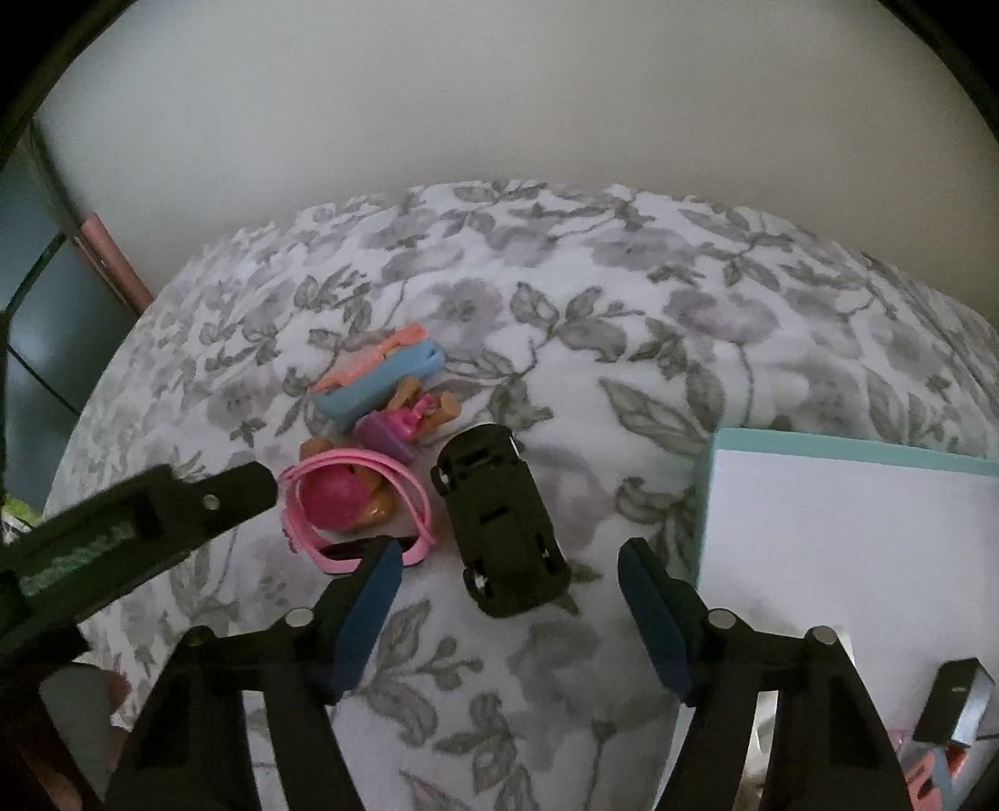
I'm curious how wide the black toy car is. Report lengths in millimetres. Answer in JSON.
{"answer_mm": 34}
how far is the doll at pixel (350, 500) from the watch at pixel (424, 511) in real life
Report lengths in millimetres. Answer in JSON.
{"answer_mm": 32}
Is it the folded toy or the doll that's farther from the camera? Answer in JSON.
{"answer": "folded toy"}
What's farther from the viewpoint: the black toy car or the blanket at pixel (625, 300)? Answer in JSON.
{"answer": "blanket"}
